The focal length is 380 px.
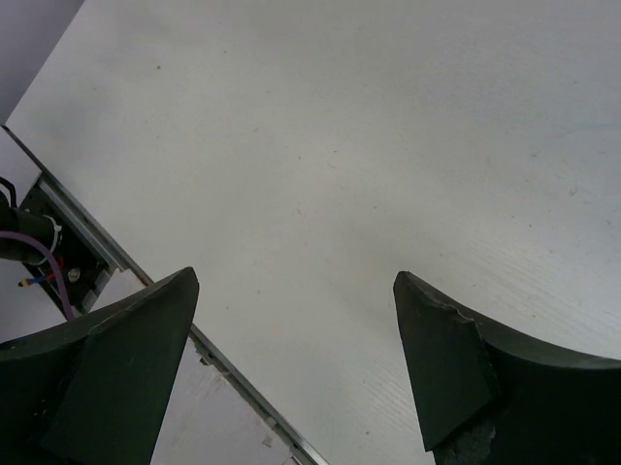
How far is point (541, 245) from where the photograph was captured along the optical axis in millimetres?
282

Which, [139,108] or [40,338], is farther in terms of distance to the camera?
[139,108]

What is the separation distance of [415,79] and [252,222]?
0.683ft

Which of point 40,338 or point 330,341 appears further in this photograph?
point 330,341

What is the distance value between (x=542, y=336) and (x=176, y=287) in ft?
0.852

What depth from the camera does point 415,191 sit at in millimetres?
330

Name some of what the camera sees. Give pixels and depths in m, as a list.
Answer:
- metal rail [116,262]: 0.454 m

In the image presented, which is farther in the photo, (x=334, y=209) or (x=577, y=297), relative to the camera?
(x=334, y=209)

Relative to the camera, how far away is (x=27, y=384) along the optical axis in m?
0.061

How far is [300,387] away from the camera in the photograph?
0.330m

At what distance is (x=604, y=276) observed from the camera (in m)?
0.263

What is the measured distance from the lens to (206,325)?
382 mm

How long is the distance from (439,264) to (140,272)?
1.068 ft

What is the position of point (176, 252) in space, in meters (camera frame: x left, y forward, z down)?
(0.149, 0.419, 0.015)

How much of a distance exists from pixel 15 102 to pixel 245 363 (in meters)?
0.651

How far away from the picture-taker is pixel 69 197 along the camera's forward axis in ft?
1.711

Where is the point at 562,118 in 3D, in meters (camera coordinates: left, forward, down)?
(-0.199, 0.297, -0.095)

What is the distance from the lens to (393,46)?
37.1 centimetres
